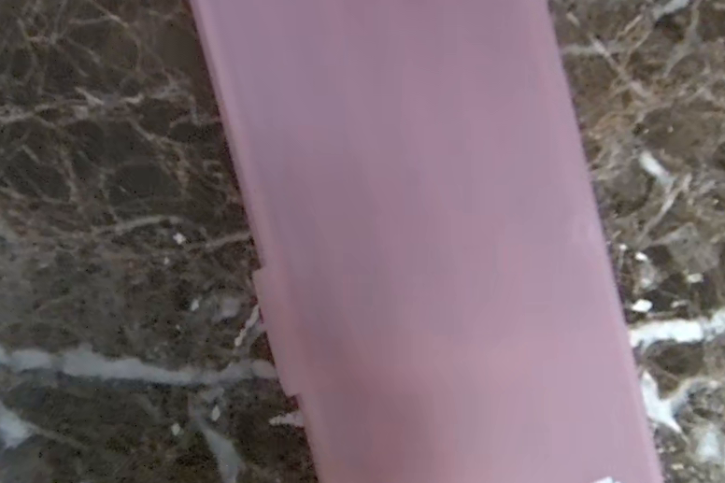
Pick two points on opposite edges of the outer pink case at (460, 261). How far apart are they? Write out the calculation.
Real size ~ 7.7 cm
Opposite edges: (263, 310), (601, 228)
Size in pixels = sqrt((601 - 263)**2 + (310 - 228)**2) = 348 px
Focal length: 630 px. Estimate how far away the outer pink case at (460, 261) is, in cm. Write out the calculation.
Depth = focal length * real size / size in pixels = 630 * 7.7 / 348 = 13.9 cm
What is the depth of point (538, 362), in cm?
13.7
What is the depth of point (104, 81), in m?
0.137
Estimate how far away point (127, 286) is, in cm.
13.8
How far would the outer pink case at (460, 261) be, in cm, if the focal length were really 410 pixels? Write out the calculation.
Depth = focal length * real size / size in pixels = 410 * 7.7 / 348 = 9.1 cm
